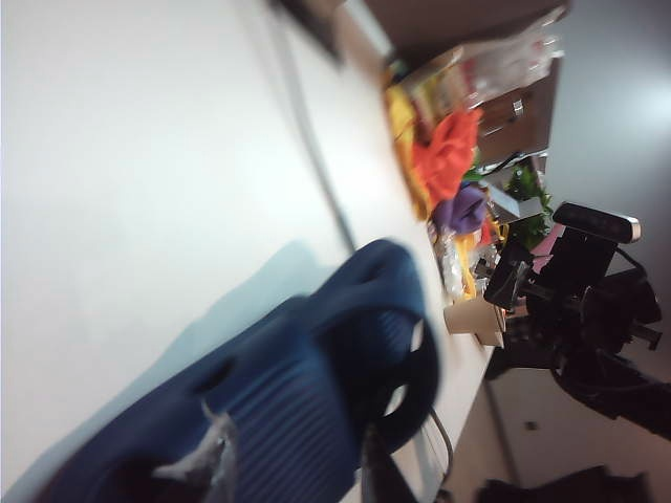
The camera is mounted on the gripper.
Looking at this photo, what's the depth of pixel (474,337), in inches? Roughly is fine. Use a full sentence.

The estimated depth of pixel (474,337) from the camera is 43 in.

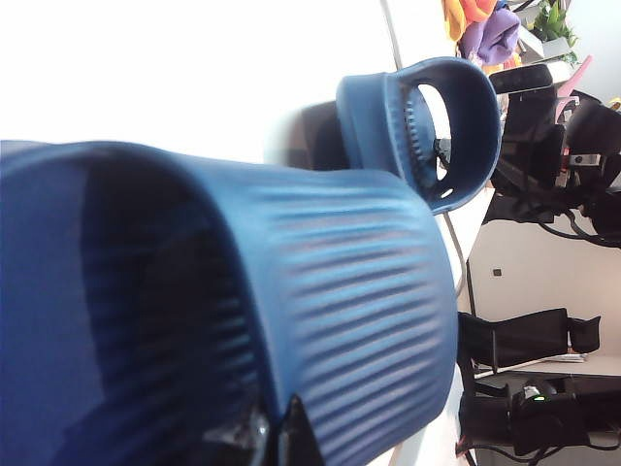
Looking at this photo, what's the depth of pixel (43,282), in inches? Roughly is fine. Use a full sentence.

The estimated depth of pixel (43,282) from the camera is 4 in.

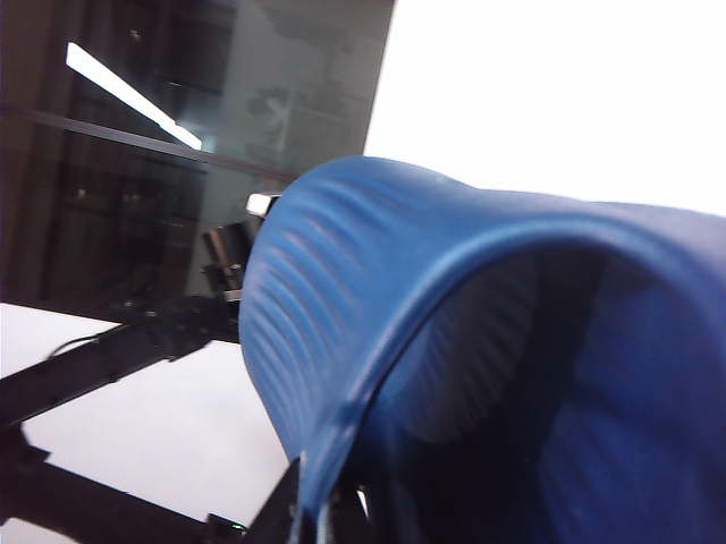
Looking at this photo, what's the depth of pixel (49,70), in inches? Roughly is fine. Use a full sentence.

The estimated depth of pixel (49,70) from the camera is 110 in.

